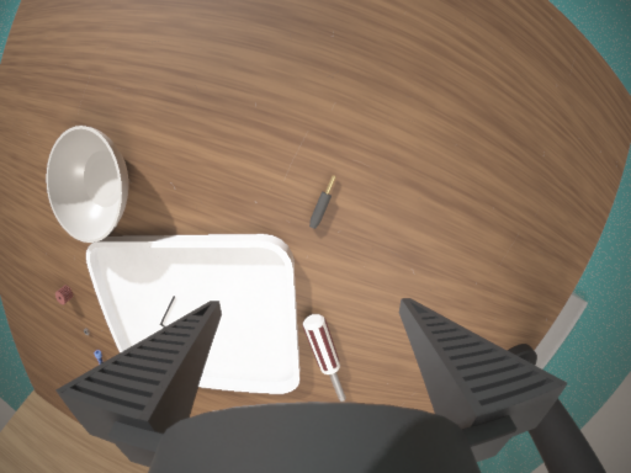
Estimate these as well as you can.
[request] how far the spot at column 234, row 288 from the gear located at column 64, row 295
Measure in cm. Round it.
[reply] 27 centimeters
[request] how far the spot at column 425, row 166 from the tray located at column 197, row 280
Measure in cm. Round it.
[reply] 26 centimeters
[request] how far the plug located at column 322, row 205 from the spot at column 259, row 127
Measure in cm. Round it.
[reply] 9 centimeters
[request] how far the screwdriver located at column 323, row 350 from the bowl located at column 86, row 184
Measure in cm. Round it.
[reply] 33 centimeters
[request] how far the spot at column 83, row 41 from the spot at column 222, row 335
Measure in cm. Round it.
[reply] 40 centimeters
[request] how far the spot at column 245, row 127 from the spot at column 169, row 12
Measure in cm. Round it.
[reply] 16 centimeters
[request] depth of the tray located at column 197, row 280
Measure in cm. Round it.
[reply] 29 centimeters
[request] Which of the two, the gear located at column 64, row 295 or the bowl located at column 86, row 184, is further from the camera?
[reply] the gear
